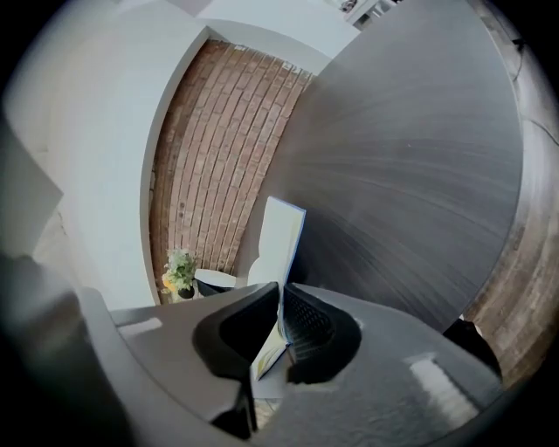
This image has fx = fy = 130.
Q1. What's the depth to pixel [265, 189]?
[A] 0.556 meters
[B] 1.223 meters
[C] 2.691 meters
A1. A

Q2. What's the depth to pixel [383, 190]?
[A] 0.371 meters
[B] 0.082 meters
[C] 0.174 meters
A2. B

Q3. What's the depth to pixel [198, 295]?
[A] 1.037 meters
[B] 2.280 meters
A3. A

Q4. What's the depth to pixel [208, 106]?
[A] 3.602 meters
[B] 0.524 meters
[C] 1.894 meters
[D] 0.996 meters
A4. B

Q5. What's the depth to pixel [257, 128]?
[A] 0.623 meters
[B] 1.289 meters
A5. A

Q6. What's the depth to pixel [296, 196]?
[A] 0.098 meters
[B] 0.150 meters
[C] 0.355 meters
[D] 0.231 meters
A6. D

